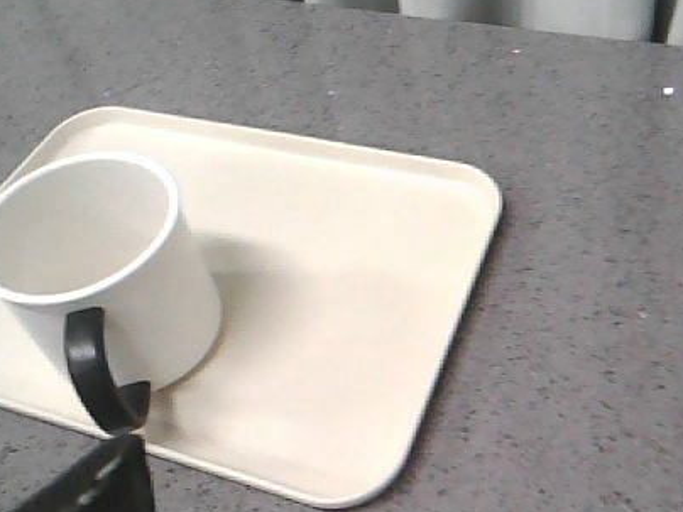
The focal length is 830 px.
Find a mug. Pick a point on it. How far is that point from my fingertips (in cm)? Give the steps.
Where the fingertips would meet: pixel (437, 485), depth ≈ 11.7 cm
Mug: pixel (85, 244), depth ≈ 43.0 cm
Forward = object depth − fingertip depth = 43.0 − 11.7 = 31.3 cm
Right of the fingertips ≈ -17.3 cm
Down from the fingertips ≈ -3.9 cm
Total distance = √(forward² + right² + down²) = √(31.3² + (-17.3)² + (-3.9)²) = 36.0 cm
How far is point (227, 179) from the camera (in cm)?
51.6
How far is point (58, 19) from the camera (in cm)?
66.7
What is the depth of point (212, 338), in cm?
42.1
